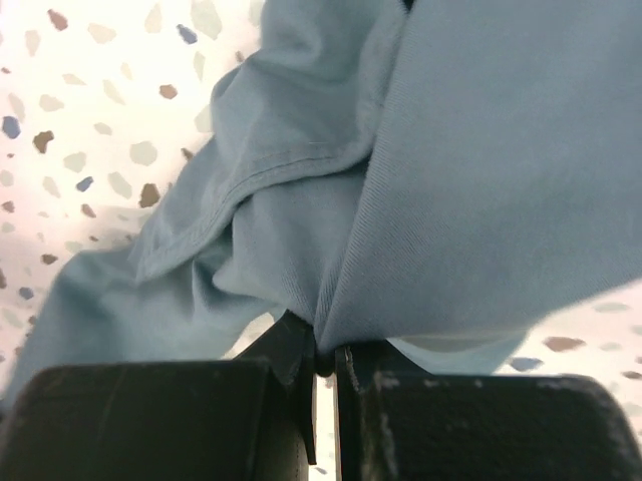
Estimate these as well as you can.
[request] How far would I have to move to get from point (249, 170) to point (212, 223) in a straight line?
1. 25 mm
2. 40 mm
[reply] 2.
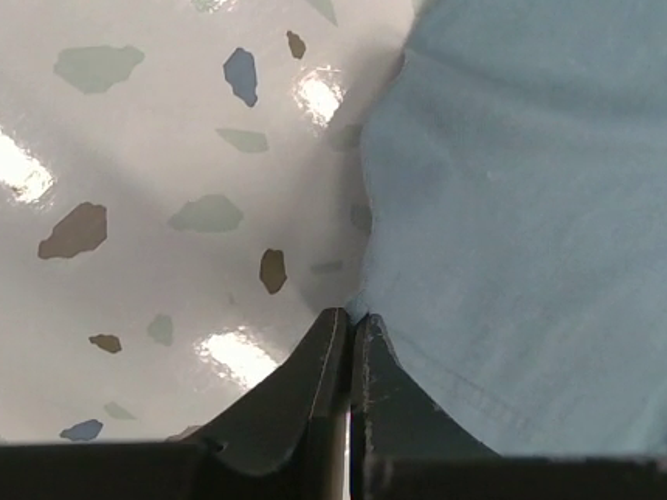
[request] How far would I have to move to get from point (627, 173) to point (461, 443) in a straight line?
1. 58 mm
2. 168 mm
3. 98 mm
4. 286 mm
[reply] 2.
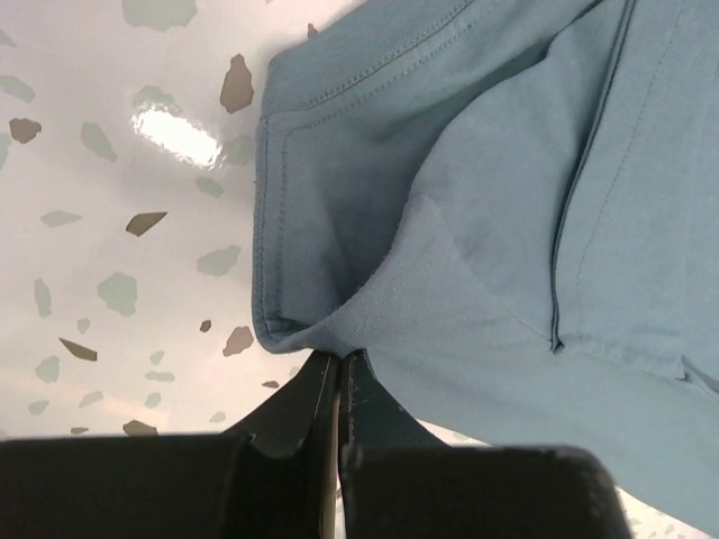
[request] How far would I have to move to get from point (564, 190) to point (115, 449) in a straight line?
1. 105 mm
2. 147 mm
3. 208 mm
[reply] 3.
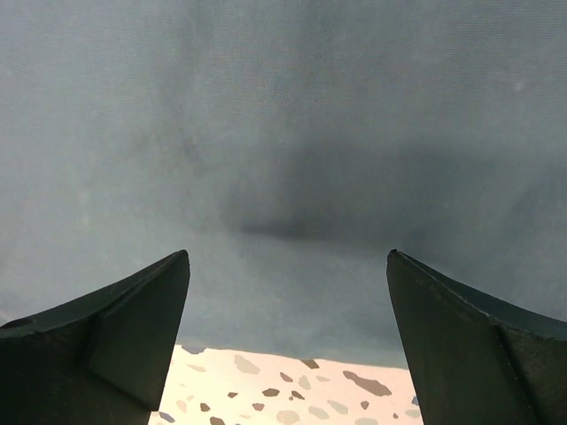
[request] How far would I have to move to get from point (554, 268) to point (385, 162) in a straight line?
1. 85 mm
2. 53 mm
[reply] 1.
